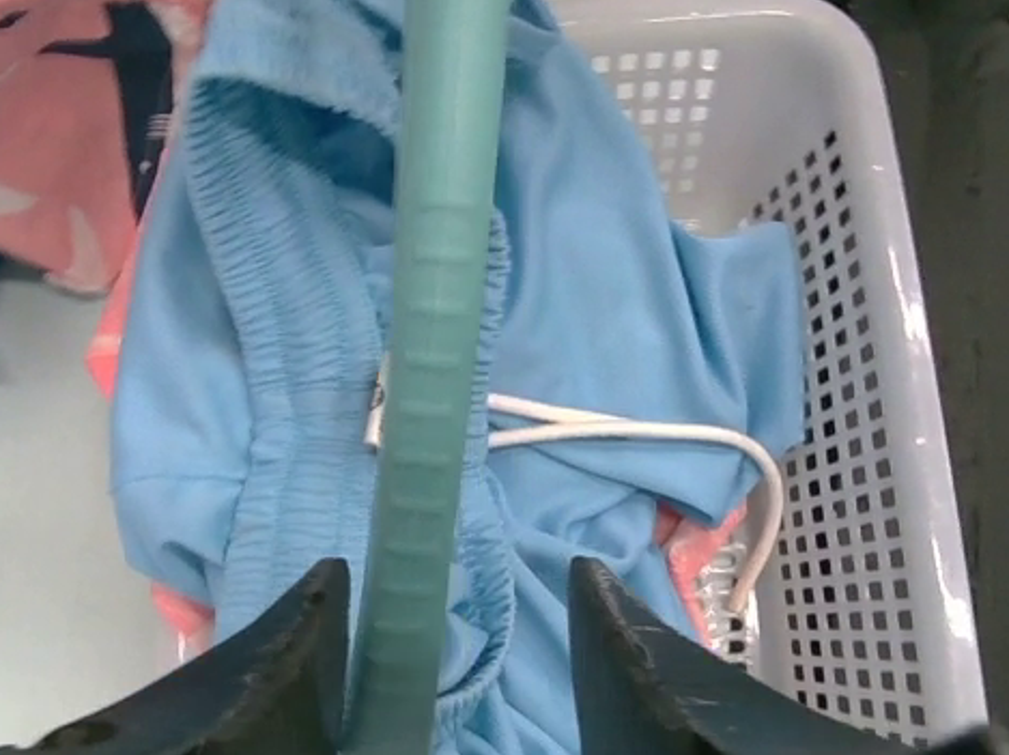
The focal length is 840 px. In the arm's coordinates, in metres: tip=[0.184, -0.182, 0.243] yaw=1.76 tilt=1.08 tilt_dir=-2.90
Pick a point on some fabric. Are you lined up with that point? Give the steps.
Fabric: at (244, 465)
Spot straight below the gripper: (459, 581)
Error right in the image ≈ -0.085 m
Error up in the image ≈ 0.049 m
Image right, in the arm's axes = (cos(yaw), sin(yaw)) = (cos(1.76), sin(1.76)) = (-0.188, 0.982)
Image up, in the arm's axes = (-sin(yaw), cos(yaw)) = (-0.982, -0.188)
Move = error right × image right + error up × image up = -0.085 × (-0.188, 0.982) + 0.049 × (-0.982, -0.188) = (-0.032, -0.093) m
Goal = tip + move = (0.184, -0.182) + (-0.032, -0.093) = (0.152, -0.275) m
Length of the move = √((-0.032)² + (-0.093)²) = 0.098 m
Lined up (within 0.02 m)? 0.098 ≥ 0.02, so no
